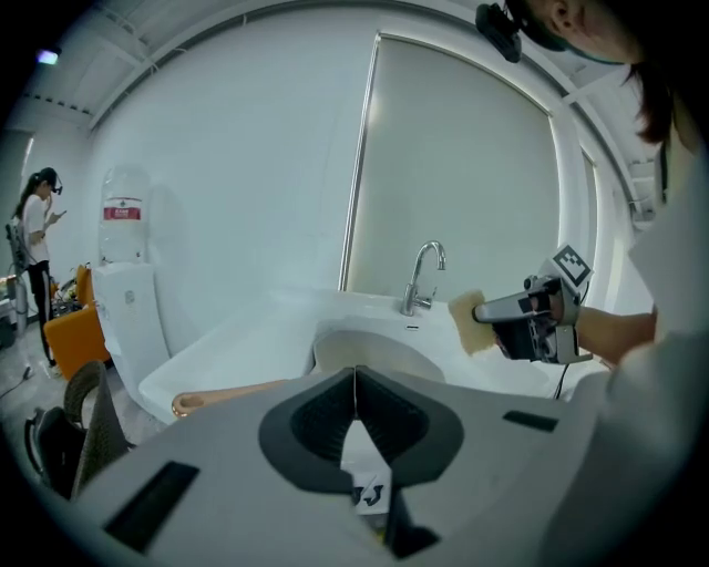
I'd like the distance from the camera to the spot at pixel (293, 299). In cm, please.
56.5 cm
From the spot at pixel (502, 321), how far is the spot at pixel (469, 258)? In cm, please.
70.6 cm
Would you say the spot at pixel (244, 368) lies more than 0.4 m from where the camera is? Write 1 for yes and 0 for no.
0
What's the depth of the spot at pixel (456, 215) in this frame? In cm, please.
71.4 cm
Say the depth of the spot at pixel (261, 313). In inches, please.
16.9 in
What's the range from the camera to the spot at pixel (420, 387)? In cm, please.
7.4 cm
